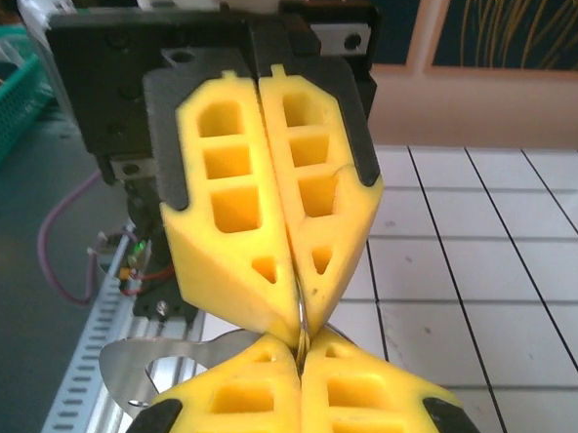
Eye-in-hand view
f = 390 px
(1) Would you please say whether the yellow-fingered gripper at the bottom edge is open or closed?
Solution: Closed, or nearly so
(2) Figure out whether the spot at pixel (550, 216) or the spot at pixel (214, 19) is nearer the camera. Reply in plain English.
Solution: Between the spot at pixel (214, 19) and the spot at pixel (550, 216), the one more in the foreground is the spot at pixel (214, 19).
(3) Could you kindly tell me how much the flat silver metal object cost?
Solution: Sorry, the photo can't tell
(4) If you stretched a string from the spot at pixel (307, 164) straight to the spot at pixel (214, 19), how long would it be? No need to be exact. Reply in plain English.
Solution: A straight line from the spot at pixel (307, 164) to the spot at pixel (214, 19) would be 5 cm long.
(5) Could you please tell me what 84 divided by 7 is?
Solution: 84 divided by 7 is 12.
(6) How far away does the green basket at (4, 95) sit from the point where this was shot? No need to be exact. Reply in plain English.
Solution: The green basket at (4, 95) appears at a camera distance of 58 cm.
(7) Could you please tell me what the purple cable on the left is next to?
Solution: A perforated metal rail
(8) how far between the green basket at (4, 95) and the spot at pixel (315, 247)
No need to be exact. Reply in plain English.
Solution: The distance of the green basket at (4, 95) from the spot at pixel (315, 247) is about 68 cm.
